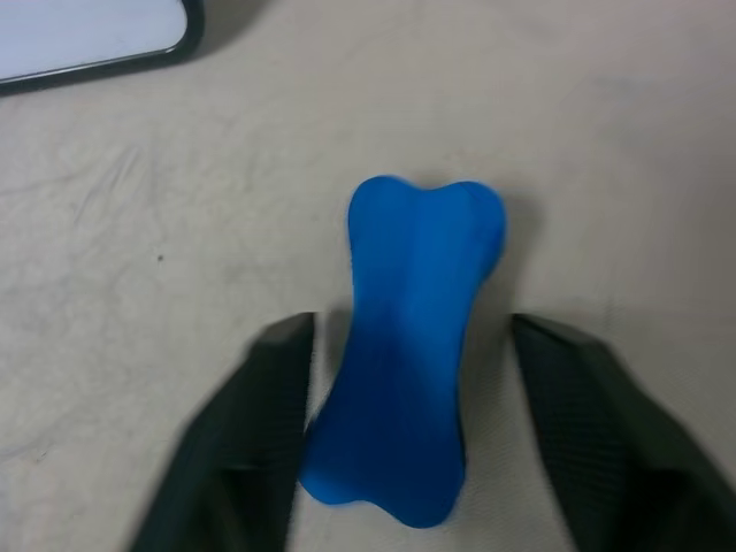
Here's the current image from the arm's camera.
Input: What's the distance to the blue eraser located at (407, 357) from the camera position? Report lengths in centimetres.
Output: 9.4 centimetres.
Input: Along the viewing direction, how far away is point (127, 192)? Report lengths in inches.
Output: 5.1 inches.
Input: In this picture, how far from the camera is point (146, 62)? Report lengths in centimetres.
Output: 13.1 centimetres.
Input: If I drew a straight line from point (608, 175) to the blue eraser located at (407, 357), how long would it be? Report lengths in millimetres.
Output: 68 millimetres.
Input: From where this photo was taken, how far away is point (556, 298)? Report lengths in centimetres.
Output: 10.4 centimetres.
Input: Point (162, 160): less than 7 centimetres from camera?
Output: No.
